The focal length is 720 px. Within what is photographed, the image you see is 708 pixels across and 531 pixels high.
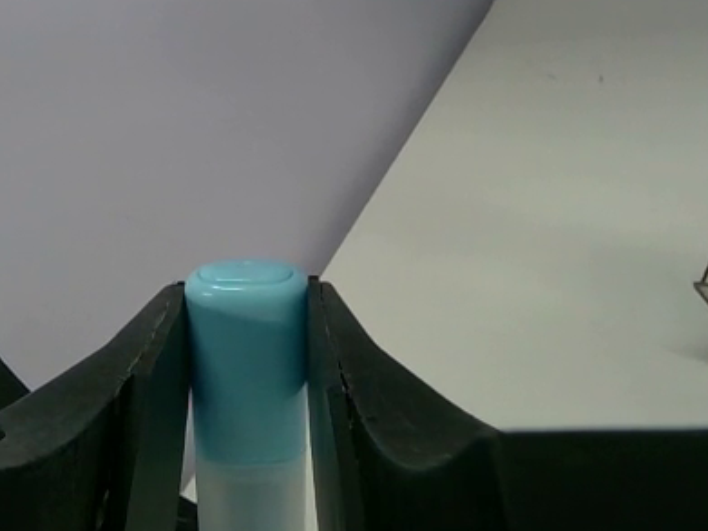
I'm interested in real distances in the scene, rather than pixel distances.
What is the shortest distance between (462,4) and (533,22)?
10.5 cm

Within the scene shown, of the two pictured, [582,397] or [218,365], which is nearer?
[218,365]

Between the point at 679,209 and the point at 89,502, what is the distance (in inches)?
18.76

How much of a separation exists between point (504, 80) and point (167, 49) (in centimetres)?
30.7

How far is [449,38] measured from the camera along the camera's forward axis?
0.759 metres

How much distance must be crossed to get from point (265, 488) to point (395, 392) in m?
0.070

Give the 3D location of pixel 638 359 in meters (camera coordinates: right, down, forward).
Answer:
(0.165, 0.054, 0.442)

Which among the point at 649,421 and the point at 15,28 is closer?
the point at 649,421

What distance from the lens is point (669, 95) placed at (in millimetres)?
533

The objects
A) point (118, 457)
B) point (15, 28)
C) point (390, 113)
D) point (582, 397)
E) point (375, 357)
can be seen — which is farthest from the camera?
point (390, 113)

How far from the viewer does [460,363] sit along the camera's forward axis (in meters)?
0.523

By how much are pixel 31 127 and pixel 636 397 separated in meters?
0.461

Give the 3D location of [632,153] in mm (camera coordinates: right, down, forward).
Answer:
(197, -81, 527)

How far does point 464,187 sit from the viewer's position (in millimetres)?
621

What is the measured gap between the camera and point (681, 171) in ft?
1.616

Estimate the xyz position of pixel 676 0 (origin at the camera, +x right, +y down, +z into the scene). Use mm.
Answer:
(254, -210, 578)

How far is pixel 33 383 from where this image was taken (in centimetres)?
57.8

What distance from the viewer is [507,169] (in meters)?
0.599

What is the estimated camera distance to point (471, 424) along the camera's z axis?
8.2 centimetres

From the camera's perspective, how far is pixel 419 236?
0.624 meters

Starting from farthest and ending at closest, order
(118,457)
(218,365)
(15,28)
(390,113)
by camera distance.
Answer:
(390,113) → (15,28) → (218,365) → (118,457)

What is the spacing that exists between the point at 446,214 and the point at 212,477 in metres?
0.487

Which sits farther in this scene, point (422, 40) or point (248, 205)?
point (422, 40)
